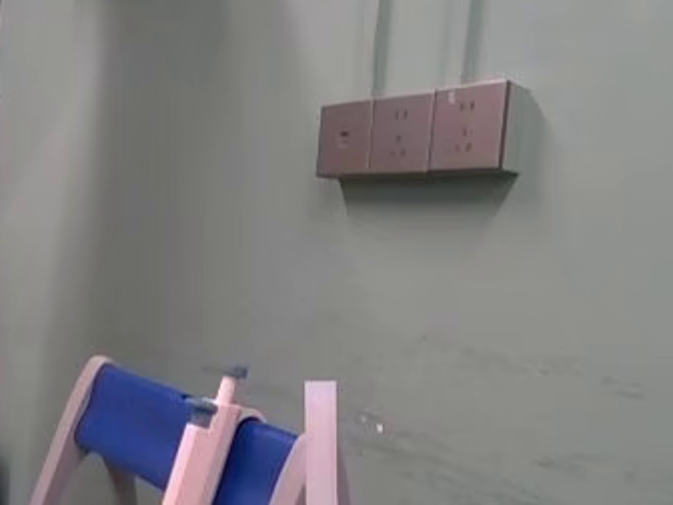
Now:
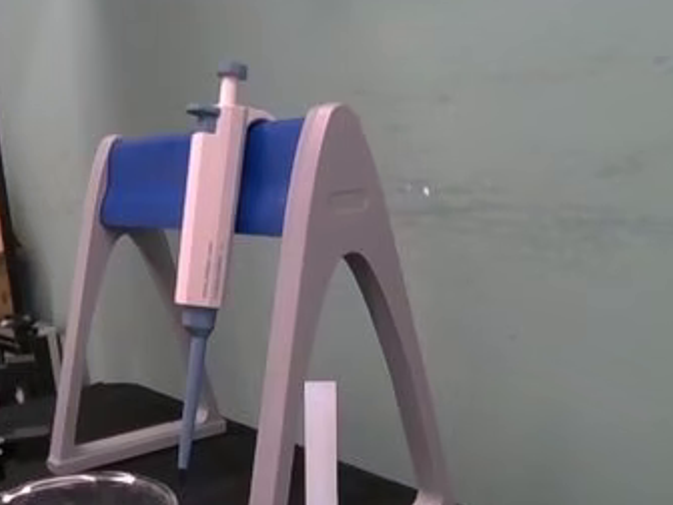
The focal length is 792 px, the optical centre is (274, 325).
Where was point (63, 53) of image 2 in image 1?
[53, 188]
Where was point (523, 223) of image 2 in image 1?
[465, 486]
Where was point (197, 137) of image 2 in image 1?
[190, 428]
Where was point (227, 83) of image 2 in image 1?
[227, 381]
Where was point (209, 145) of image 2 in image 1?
[200, 439]
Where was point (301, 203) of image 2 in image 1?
out of view
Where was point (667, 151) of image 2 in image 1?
[603, 463]
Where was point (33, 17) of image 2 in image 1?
[31, 146]
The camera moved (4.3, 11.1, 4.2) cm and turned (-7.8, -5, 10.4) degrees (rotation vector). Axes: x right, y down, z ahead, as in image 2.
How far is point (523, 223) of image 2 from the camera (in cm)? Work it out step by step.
In image 1: (465, 486)
Lens distortion: small
With the camera's turn undone = (465, 486) rotated by (7.8, 5, -10.4) degrees = (553, 336)
Parallax in y = 336 - 223 = 113 px
Pixels from centre = 336 - 325 = 11 px
Depth = (focal length * move down - pixels from centre * move ahead) / parallax = (792 * 11.1 - 11 * 4.2) / 113 = (8791.2 - 46.2) / 113 = 8745 / 113 = 77.4 cm
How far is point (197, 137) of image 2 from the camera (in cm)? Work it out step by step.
In image 1: (190, 428)
Lens distortion: small
With the camera's turn undone = (190, 428) rotated by (7.8, 5, -10.4) degrees = (270, 327)
Parallax in y = 327 - 137 = 190 px
Pixels from centre = 327 - 325 = 2 px
Depth = (focal length * move down - pixels from centre * move ahead) / parallax = (792 * 11.1 - 2 * 4.2) / 190 = (8791.2 - 8.4) / 190 = 8782.8 / 190 = 46.2 cm
